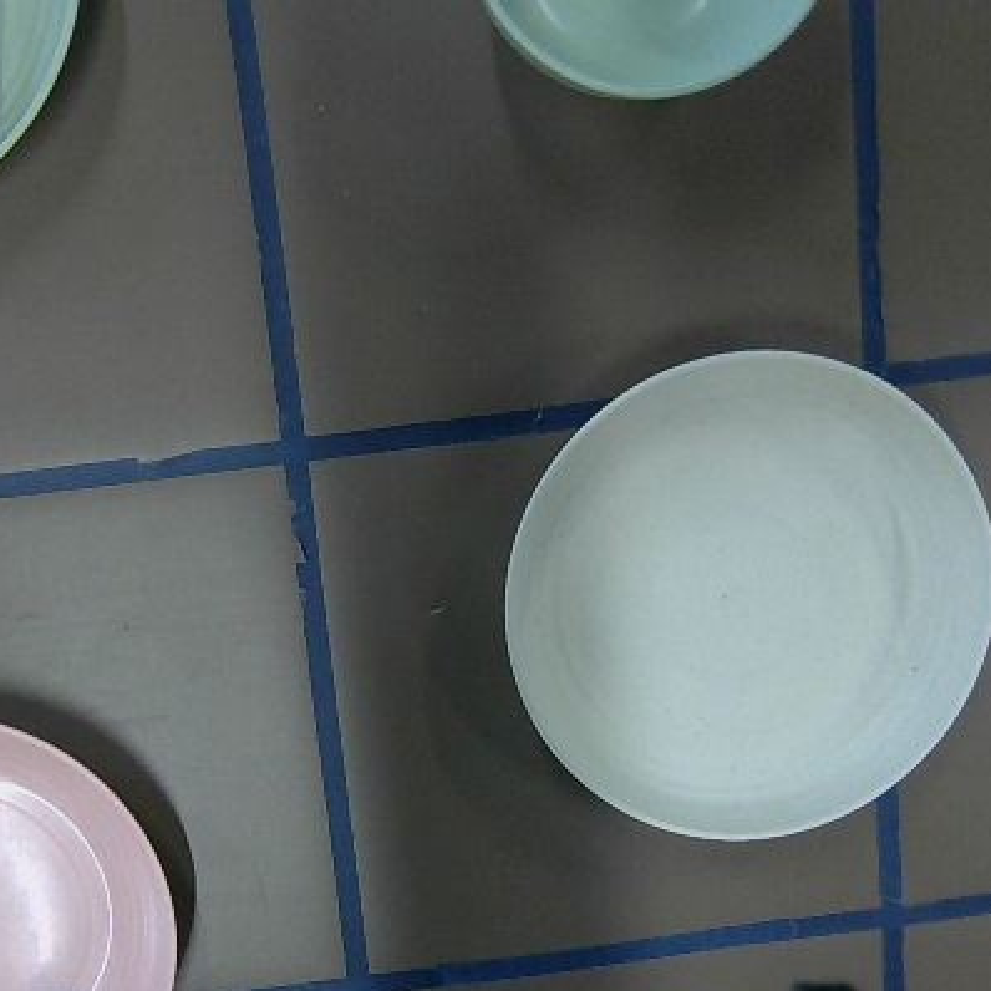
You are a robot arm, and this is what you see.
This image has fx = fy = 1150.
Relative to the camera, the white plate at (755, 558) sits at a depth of 49 cm.
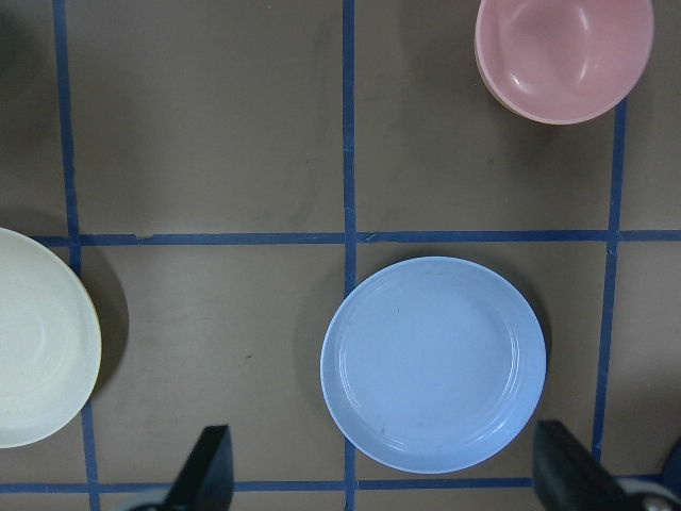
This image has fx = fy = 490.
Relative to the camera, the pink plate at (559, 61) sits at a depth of 42 cm.
